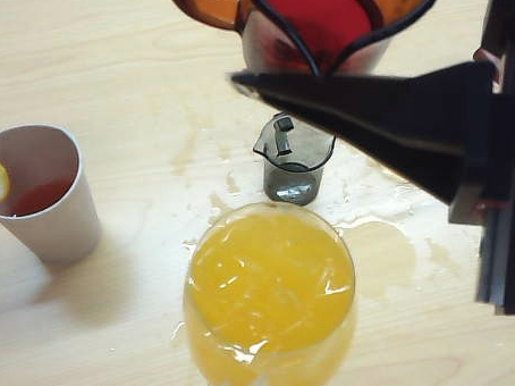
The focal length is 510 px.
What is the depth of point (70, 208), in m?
0.343
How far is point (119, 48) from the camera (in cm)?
53.0
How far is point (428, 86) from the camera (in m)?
0.134
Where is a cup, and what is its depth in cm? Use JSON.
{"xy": [49, 211], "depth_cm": 32.7}
